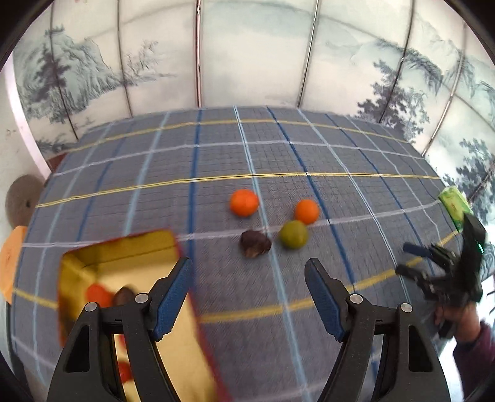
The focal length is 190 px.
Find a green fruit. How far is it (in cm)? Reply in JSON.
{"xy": [293, 235], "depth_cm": 22.9}
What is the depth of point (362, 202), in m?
0.314
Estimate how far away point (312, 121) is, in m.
0.505
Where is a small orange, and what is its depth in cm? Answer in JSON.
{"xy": [244, 203], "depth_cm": 25.6}
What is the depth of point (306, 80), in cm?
73.7
